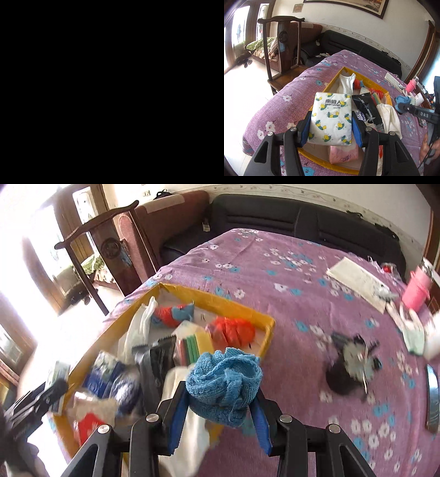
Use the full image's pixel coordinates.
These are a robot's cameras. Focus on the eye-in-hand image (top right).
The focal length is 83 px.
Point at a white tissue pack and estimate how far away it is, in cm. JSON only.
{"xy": [332, 117], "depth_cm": 10.1}
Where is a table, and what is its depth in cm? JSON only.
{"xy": [288, 102], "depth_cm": 17.9}
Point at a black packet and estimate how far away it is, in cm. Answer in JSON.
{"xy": [367, 106], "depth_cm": 20.5}
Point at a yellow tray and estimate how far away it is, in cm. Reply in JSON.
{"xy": [330, 84], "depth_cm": 22.5}
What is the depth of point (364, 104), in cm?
21.0
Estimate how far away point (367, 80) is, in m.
0.32
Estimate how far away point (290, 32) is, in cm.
81.0
